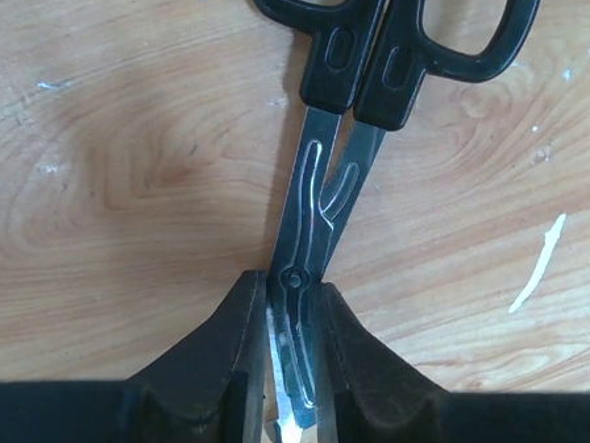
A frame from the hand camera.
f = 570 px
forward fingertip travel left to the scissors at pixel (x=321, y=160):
0.017 metres.
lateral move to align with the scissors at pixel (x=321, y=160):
Right 0.008 metres.
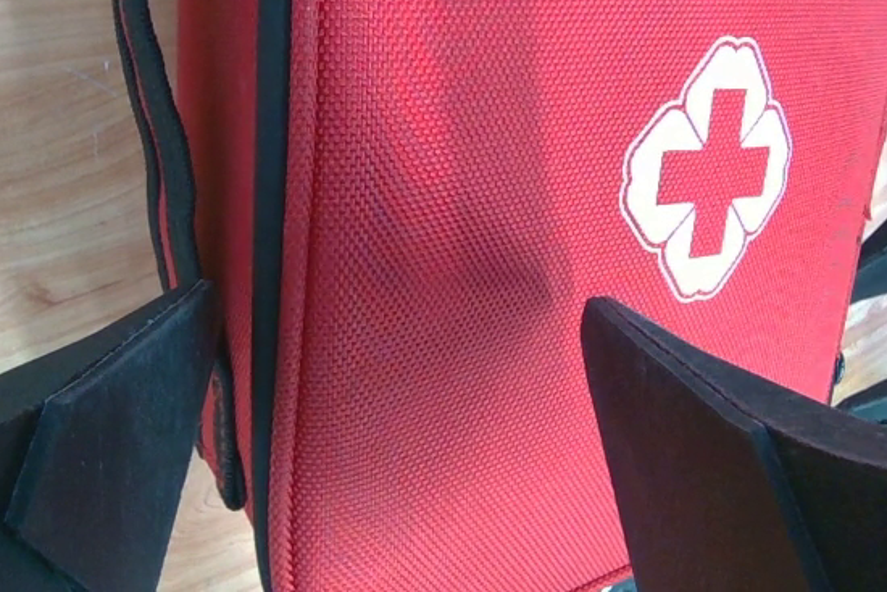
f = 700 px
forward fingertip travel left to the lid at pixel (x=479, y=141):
0.015 metres.
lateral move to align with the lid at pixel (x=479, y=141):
Right 0.016 metres.
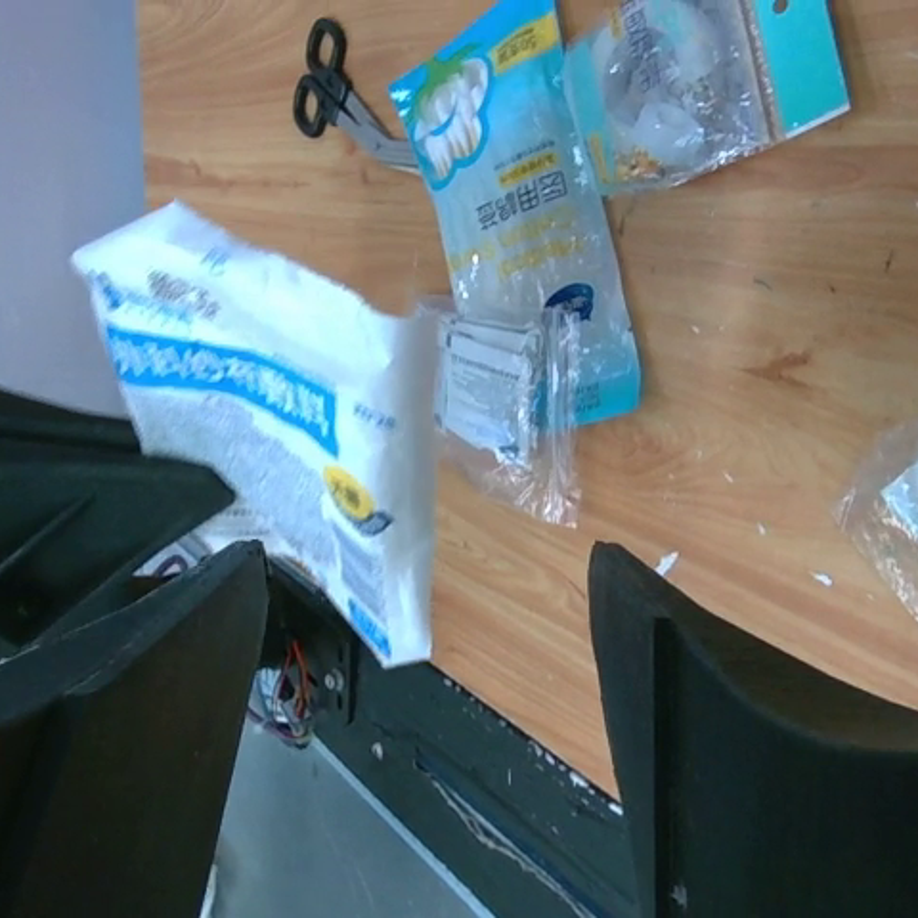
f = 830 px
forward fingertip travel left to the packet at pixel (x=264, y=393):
0.039 metres.
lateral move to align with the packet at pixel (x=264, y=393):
Left 0.034 metres.
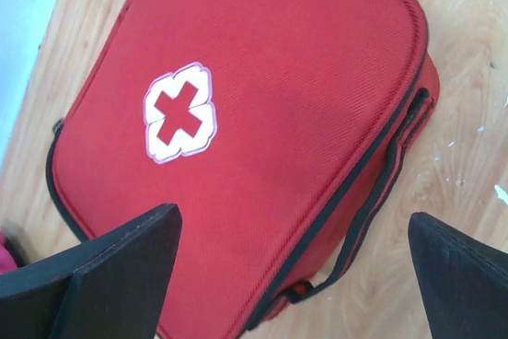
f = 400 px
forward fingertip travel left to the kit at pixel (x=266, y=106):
0.087 metres.
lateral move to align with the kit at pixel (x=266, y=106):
Left 0.017 metres.
